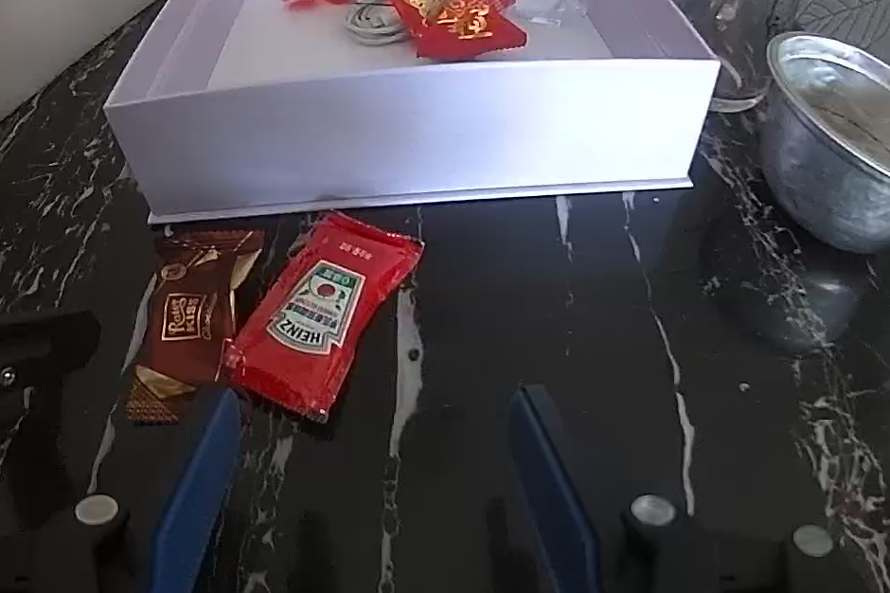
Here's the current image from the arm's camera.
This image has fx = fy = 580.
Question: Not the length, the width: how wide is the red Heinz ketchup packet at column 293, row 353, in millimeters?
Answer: That'd be about 33 mm.

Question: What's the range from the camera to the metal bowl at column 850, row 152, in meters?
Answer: Its depth is about 0.141 m.

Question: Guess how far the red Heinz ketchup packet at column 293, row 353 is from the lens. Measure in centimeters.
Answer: About 16.9 cm.

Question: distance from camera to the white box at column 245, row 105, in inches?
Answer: Depth: 7.4 in.

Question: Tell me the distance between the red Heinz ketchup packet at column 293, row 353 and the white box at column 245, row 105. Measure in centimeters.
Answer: I'd say 8.4 cm.

